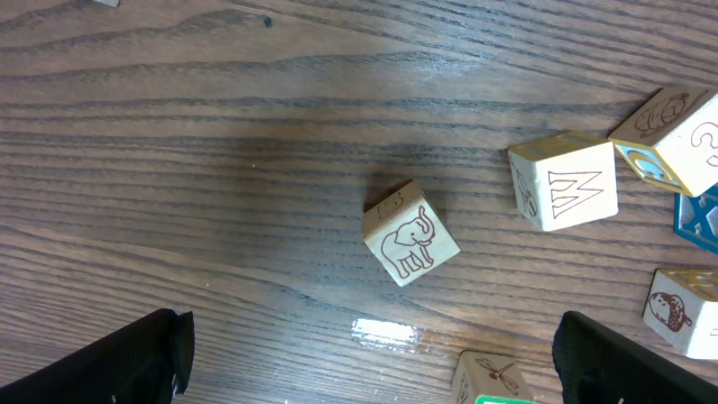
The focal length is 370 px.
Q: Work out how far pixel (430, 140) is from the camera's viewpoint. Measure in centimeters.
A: about 16.7 centimeters
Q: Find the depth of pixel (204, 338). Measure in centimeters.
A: about 20.2 centimeters
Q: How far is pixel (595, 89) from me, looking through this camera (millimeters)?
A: about 159 millimeters
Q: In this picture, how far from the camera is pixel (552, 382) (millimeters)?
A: about 209 millimeters
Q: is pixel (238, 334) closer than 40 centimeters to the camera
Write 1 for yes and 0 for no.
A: 1
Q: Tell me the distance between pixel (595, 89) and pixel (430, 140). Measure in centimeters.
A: about 7.5 centimeters
